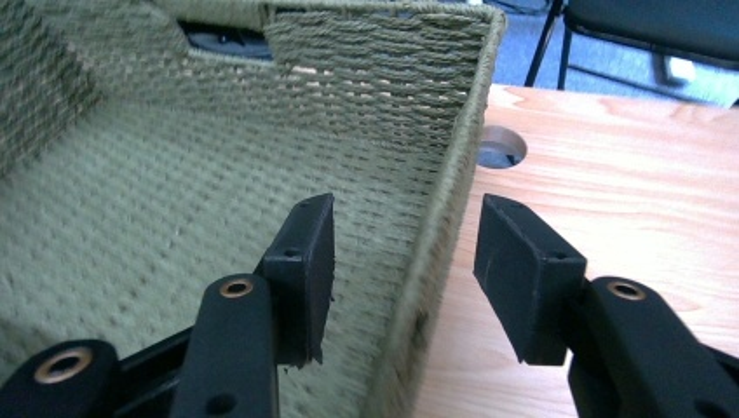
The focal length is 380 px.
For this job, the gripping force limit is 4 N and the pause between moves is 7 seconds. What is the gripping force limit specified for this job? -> The gripping force limit is 4 N.
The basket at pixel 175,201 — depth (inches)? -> 11.1 inches
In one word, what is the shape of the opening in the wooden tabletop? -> Round
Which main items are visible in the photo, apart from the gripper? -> Woven basket, wooden table, dark chair
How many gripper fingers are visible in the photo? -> Two gripper fingers
